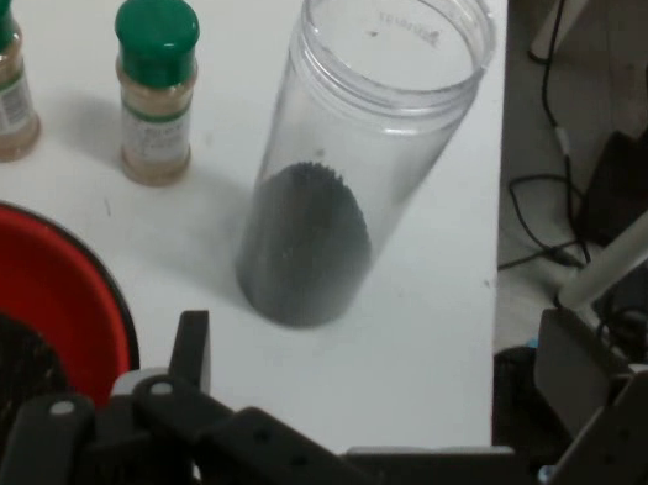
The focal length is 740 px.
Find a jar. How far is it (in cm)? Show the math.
Pixel: (391, 49)
Edges: (274, 113), (431, 167)
Apparent size = √((431 − 274)² + (167 − 113)²) = 166 px
True size ≈ 5.8 cm
Depth = focal length × true size / apparent size = 740 × 5.8 / 166 = 25.9 cm
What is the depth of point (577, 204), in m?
1.12
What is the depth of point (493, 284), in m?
0.40
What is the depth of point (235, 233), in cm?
39.1
